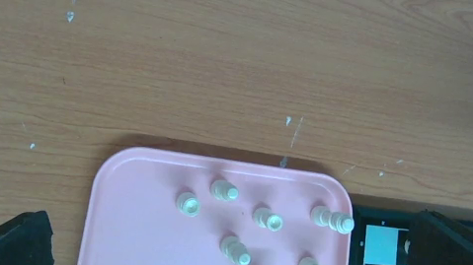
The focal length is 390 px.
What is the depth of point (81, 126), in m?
0.306
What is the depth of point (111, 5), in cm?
32.5
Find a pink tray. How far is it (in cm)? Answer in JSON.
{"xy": [153, 264], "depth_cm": 30.2}
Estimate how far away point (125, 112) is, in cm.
31.6
